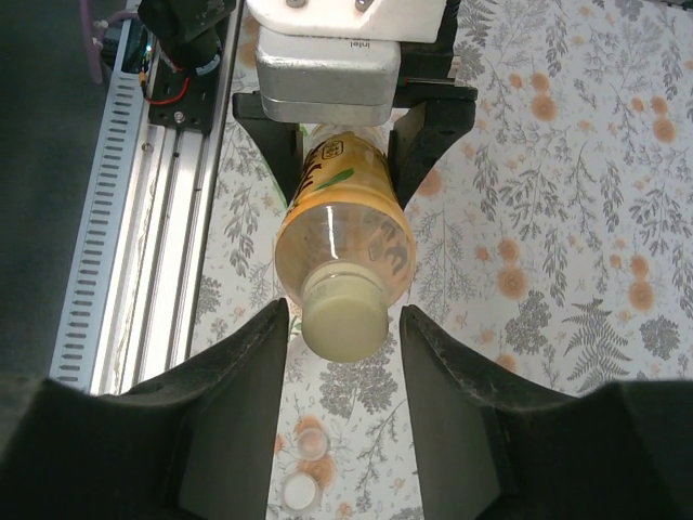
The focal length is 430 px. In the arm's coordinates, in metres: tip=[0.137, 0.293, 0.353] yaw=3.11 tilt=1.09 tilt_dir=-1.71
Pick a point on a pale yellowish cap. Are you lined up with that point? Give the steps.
Pale yellowish cap: at (344, 314)
Spot straight below the gripper: (343, 313)
Offset right in the image: about 0.000 m
Offset up in the image: about -0.001 m
Image right, in the arm's axes = (cos(yaw), sin(yaw)) = (cos(3.11), sin(3.11)) = (-1.000, 0.032)
Image up, in the arm's axes = (-sin(yaw), cos(yaw)) = (-0.032, -1.000)
Move = offset right * image right + offset up * image up = 0.000 * (-1.000, 0.032) + (-0.001) * (-0.032, -1.000) = (0.000, 0.001) m
Goal = tip + move = (0.137, 0.293) + (0.000, 0.001) = (0.137, 0.294) m
Length of the move = sqrt(0.000^2 + 0.001^2) = 0.001 m
Lined up (within 0.02 m)? 0.001 < 0.02, so yes
